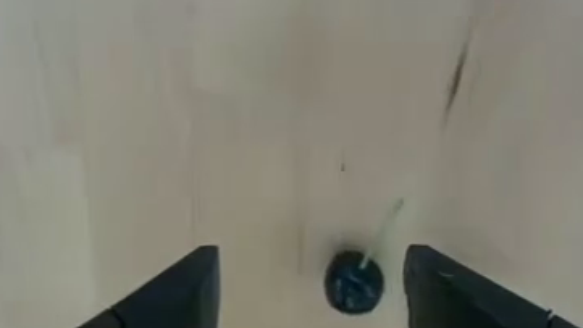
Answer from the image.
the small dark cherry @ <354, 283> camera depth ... 20.8 centimetres
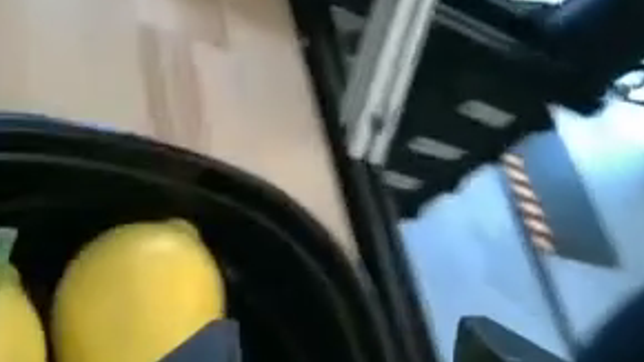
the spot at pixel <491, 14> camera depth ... 50.4 centimetres
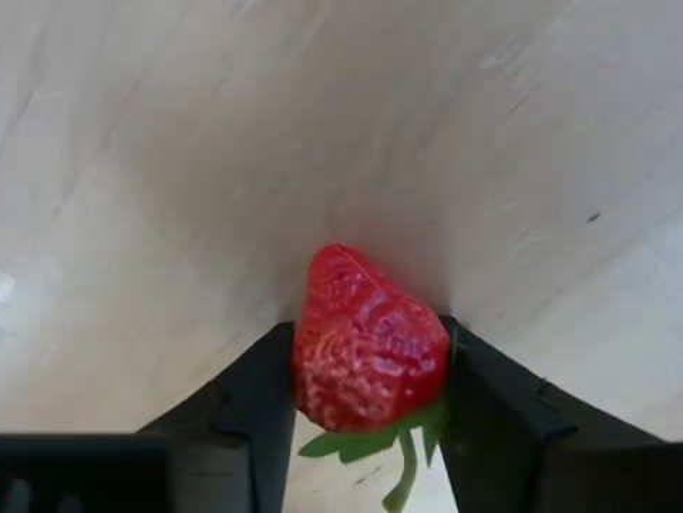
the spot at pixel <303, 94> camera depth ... 7.4 centimetres
